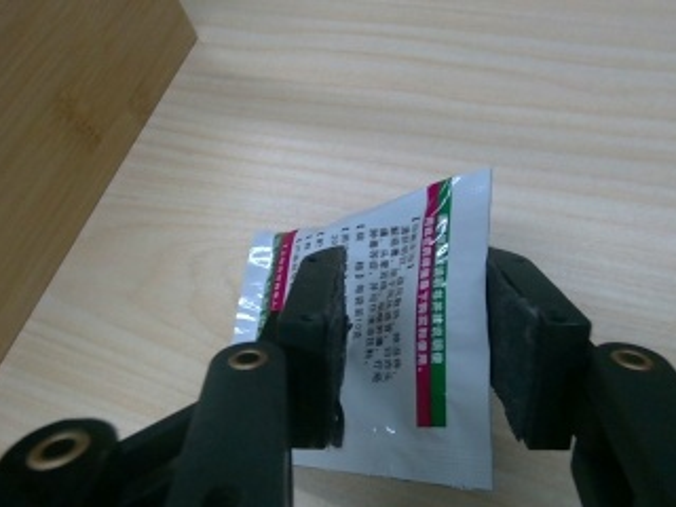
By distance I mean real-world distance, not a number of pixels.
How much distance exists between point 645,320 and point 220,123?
0.528 ft

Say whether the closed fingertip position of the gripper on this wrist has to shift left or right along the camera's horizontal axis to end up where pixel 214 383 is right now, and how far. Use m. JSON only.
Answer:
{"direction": "left", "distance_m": 0.034}

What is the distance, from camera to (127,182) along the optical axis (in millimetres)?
179

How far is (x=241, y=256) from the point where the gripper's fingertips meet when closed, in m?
0.066

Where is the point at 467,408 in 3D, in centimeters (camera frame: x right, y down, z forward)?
(2.5, 3.0, 8.7)

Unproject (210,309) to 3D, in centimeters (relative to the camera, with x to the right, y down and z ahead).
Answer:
(-4.0, 1.8, 14.9)

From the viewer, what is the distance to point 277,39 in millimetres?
200

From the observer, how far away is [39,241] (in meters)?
0.158

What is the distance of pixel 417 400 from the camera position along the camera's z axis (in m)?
0.093

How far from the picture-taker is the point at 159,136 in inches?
7.35

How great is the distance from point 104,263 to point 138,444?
4.64 inches

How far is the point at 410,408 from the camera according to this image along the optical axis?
0.303 feet

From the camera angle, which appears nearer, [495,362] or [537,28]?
[495,362]

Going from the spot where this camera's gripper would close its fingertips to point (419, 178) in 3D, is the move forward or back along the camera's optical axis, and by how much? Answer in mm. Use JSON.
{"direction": "forward", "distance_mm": 44}

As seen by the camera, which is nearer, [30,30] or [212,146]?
[30,30]

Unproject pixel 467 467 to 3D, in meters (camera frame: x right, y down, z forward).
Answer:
(0.025, 0.041, 0.085)

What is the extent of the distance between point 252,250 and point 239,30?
11.5 cm

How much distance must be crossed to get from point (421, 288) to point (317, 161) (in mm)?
86

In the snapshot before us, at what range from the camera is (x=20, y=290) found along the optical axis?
15.6cm

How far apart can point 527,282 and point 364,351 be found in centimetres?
3.8

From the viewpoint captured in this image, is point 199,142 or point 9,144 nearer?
point 9,144

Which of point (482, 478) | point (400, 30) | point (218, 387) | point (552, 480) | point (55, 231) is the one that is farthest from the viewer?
point (400, 30)

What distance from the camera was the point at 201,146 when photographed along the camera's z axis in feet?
0.592

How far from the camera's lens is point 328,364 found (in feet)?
0.246

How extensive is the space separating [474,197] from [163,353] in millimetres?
106

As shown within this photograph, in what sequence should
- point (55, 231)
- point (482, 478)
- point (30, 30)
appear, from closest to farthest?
point (482, 478)
point (30, 30)
point (55, 231)

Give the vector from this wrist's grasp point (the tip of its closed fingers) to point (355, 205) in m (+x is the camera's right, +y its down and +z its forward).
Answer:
(-0.011, -0.023, 0.044)
